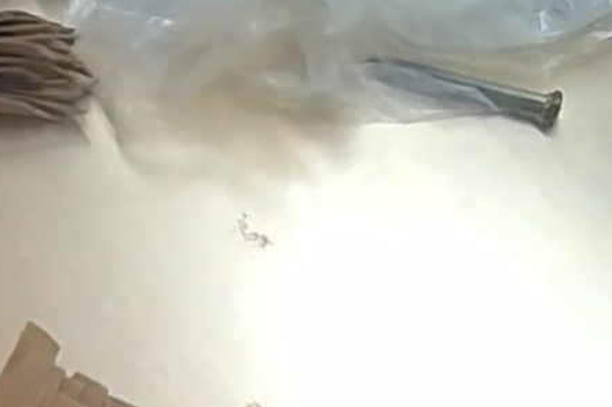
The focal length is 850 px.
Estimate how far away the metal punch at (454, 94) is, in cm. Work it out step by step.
Opposite edges: (372, 74), (559, 112)
Actual span ≈ 9.3 cm
Span in pixels = √((559 - 372)² + (112 - 74)²) = 191 px
Depth = focal length · actual span / span in pixels = 850 · 9.3 / 191 = 41.4 cm
